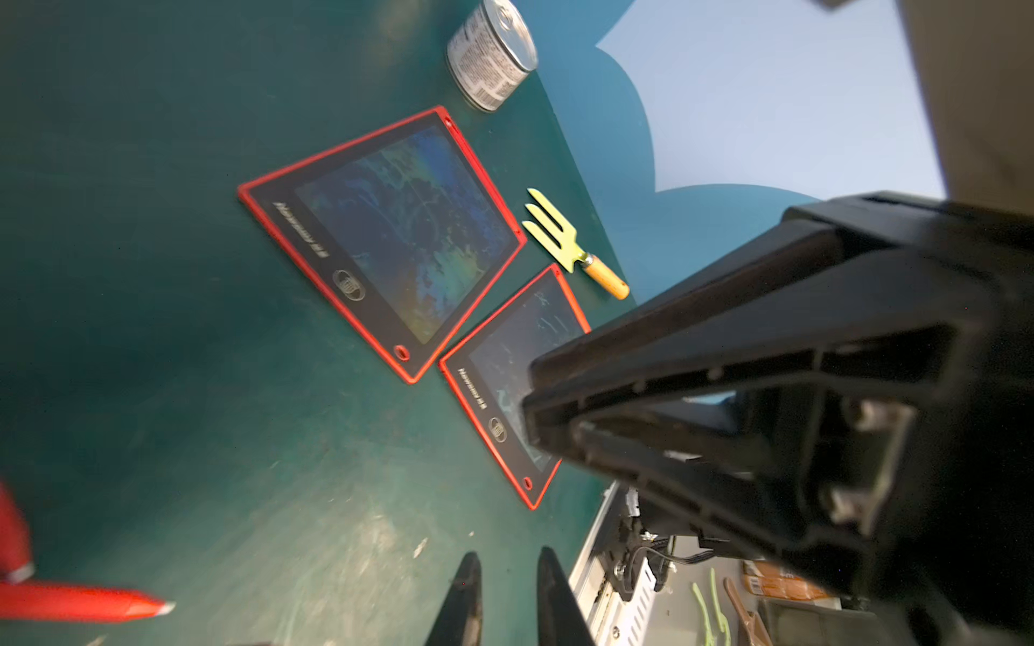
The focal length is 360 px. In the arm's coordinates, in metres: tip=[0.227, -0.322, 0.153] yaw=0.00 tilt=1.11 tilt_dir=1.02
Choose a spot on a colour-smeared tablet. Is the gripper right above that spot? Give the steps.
Colour-smeared tablet: pixel (391, 240)
Spot straight below the gripper: (313, 539)
Offset right in the image: about 0.015 m
Offset up in the image: about 0.181 m
Image right, in the arm's axes = (cos(yaw), sin(yaw)) = (cos(0.00), sin(0.00)) = (1.000, 0.000)
Image up, in the arm's axes = (-sin(yaw), cos(yaw)) = (0.000, 1.000)
Move = offset right * image right + offset up * image up = 0.015 * (1.000, 0.000) + 0.181 * (0.000, 1.000) = (0.015, 0.181) m
Goal = tip + move = (0.227, -0.322) + (0.015, 0.181) = (0.242, -0.141) m
Distance to move = sqrt(0.015^2 + 0.181^2) = 0.182 m
Lined up (within 0.02 m)? 0.182 >= 0.02, so no
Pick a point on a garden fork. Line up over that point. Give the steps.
Garden fork: pixel (564, 240)
Spot straight below the gripper: (313, 539)
Offset right in the image: about 0.229 m
Offset up in the image: about 0.299 m
Image right, in the arm's axes = (cos(yaw), sin(yaw)) = (cos(0.00), sin(0.00)) = (1.000, 0.000)
Image up, in the arm's axes = (-sin(yaw), cos(yaw)) = (0.000, 1.000)
Move = offset right * image right + offset up * image up = 0.229 * (1.000, 0.000) + 0.299 * (0.000, 1.000) = (0.229, 0.299) m
Goal = tip + move = (0.227, -0.322) + (0.229, 0.299) = (0.456, -0.023) m
Distance to move = sqrt(0.229^2 + 0.299^2) = 0.377 m
Lined up before the move (within 0.02 m)? 0.377 >= 0.02, so no
